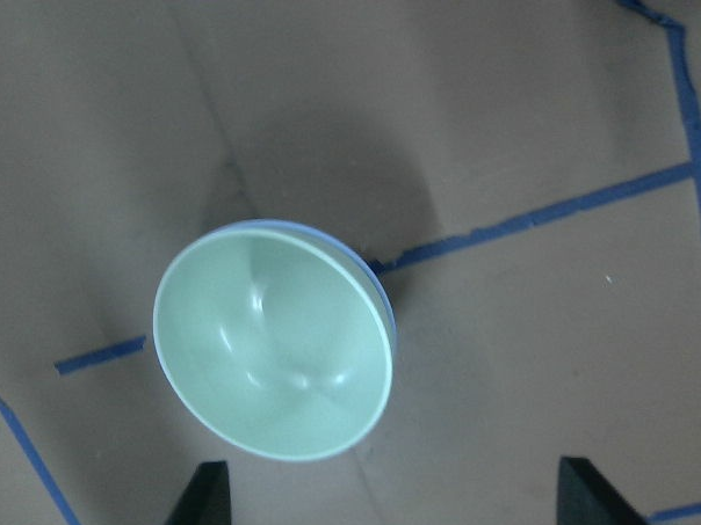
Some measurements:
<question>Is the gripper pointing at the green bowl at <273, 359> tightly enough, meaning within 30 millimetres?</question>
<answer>no</answer>
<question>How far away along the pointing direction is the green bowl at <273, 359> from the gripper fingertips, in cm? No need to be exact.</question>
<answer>about 18 centimetres</answer>
